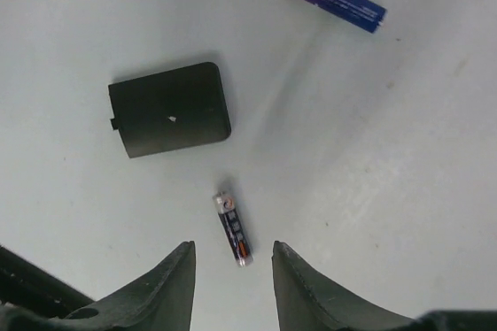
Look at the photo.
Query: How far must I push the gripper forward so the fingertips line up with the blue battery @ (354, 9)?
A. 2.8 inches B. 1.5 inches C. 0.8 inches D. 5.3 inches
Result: A
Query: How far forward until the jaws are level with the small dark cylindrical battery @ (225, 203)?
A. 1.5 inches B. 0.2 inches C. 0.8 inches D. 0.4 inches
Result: A
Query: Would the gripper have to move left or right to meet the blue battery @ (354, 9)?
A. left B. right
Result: B
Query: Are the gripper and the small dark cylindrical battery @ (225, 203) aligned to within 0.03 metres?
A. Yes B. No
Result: A
